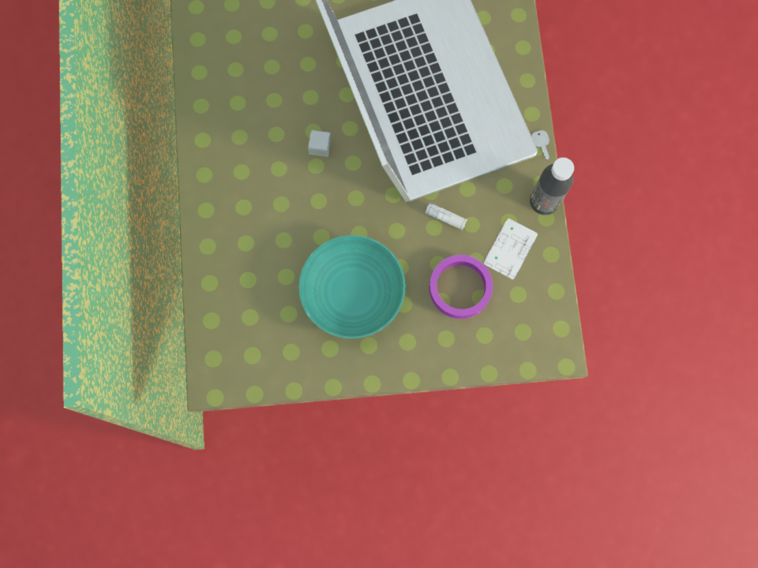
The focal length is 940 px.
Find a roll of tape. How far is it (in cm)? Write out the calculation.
Position in the image: (469, 263)
Endpoints: (446, 315), (475, 258)
Apparent size = √((475 − 446)² + (315 − 258)²) = 64 px
Real size ≈ 10.1 cm
Distance from the camera = focal length × real size / apparent size = 940 × 10.1 / 64 = 148.3 cm
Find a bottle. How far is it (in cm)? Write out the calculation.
Position in the image: (552, 186)
Endpoints: (539, 177), (565, 194)
Apparent size = √((565 − 539)² + (194 − 177)²) = 31 px
Real size ≈ 4.6 cm
Distance from the camera = focal length × real size / apparent size = 940 × 4.6 / 31 = 139.5 cm
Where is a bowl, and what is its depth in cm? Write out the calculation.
Position in the image: (352, 286)
Endpoints: (299, 286), (404, 286)
Apparent size = 404 − 299 = 105 px
Real size ≈ 16.1 cm
Distance from the camera = focal length × real size / apparent size = 940 × 16.1 / 105 = 144.1 cm
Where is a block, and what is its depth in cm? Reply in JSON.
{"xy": [319, 143], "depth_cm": 148.3}
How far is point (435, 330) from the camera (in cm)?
144.7
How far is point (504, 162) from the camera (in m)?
1.498
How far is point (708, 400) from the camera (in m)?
2.097
